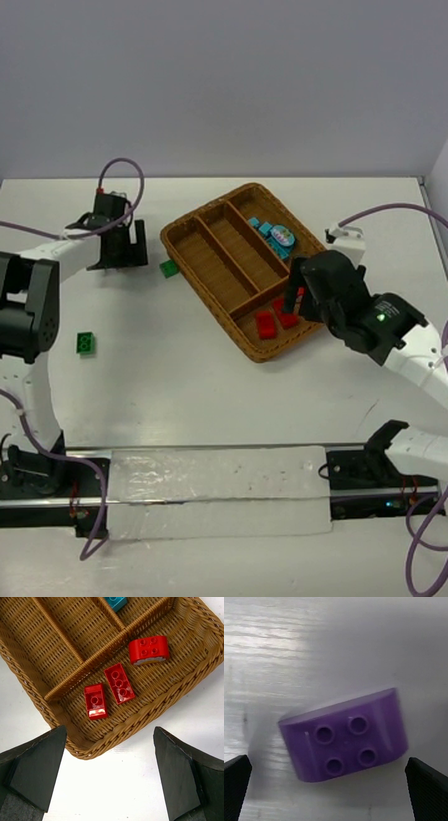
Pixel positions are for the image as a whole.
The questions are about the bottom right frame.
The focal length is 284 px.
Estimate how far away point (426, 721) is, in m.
0.147
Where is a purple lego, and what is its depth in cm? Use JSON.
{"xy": [345, 733], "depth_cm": 12.9}
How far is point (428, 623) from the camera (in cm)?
13.5
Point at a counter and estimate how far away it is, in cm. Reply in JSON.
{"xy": [253, 647], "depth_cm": 13.6}
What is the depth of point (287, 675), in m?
0.140
